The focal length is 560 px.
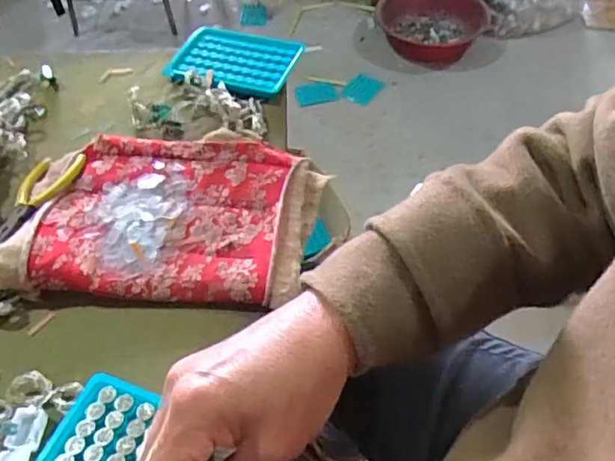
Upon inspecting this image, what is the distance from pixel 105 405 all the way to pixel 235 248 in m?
0.150

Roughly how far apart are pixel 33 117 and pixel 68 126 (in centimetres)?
4.2

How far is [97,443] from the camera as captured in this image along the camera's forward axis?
1.143ft

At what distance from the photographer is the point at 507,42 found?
1.767 metres

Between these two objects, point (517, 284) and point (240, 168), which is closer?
point (517, 284)

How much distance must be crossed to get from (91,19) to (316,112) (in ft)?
2.873

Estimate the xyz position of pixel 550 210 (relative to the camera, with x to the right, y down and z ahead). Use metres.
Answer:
(0.131, -0.011, 0.305)

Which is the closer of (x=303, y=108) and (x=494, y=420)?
(x=494, y=420)

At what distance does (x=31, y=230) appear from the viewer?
436 millimetres

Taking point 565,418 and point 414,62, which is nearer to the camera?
point 565,418

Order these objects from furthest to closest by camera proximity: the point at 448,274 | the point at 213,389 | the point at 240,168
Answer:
1. the point at 240,168
2. the point at 448,274
3. the point at 213,389

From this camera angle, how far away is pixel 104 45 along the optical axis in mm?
1964

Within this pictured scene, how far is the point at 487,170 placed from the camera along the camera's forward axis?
33.0 cm

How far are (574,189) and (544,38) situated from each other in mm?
1698

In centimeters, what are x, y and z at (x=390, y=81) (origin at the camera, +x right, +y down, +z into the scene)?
(25.7, -45.7, 173.6)

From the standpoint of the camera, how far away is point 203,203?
1.570 ft

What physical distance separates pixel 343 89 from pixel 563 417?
1.549 meters

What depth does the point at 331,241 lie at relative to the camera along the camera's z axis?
38.91 inches

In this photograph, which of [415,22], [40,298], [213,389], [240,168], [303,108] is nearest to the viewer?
[213,389]

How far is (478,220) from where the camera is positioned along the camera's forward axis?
0.938 feet

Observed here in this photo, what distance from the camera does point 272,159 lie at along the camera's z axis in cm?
50.1

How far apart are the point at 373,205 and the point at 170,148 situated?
1.015 m

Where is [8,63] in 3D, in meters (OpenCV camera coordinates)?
(-0.332, -0.186, 0.627)
